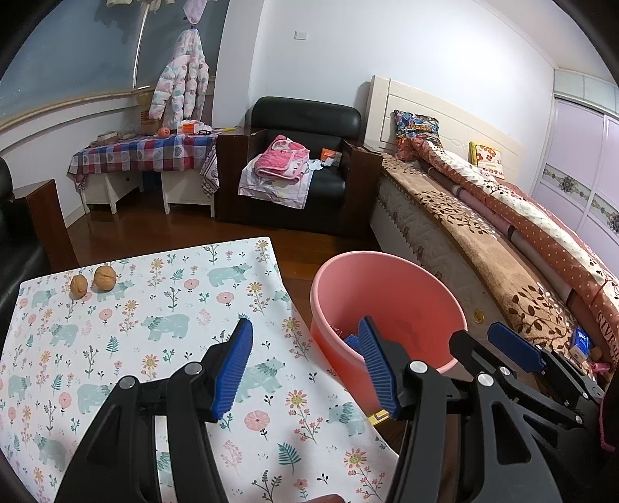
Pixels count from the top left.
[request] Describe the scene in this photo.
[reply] This is a bedroom with a table covered in a white cloth printed with flowers and animals, next to a large pink bin. Behind them are a dark armchair with clothes on it, a bed with brown patterned bedding, and a small table under a checked cloth by the window. Black gripper fingers with blue pads reach in from the bottom of the view.
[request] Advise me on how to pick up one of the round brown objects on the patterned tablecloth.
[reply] Close the gripper gently around its sides, since it is rounded and could roll away.
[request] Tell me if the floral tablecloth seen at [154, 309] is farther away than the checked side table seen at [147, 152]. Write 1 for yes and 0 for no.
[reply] 0
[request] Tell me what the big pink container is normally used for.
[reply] It is normally used for holding things such as laundry, household items or rubbish.
